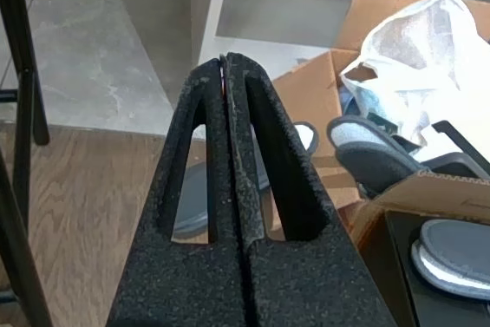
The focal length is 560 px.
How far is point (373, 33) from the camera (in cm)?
81.1
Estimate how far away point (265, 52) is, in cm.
107.8
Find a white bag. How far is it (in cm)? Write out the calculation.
Location: (448, 79)
Opposite edges: (412, 141), (476, 24)
Span in pixels = sqrt((476 - 412)^2 + (141 - 24)^2) = 133 px
True span ≈ 18.5 cm
Depth = focal length * true span / span in pixels = 560 * 18.5 / 133 = 77.9 cm
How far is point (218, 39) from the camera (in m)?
1.109
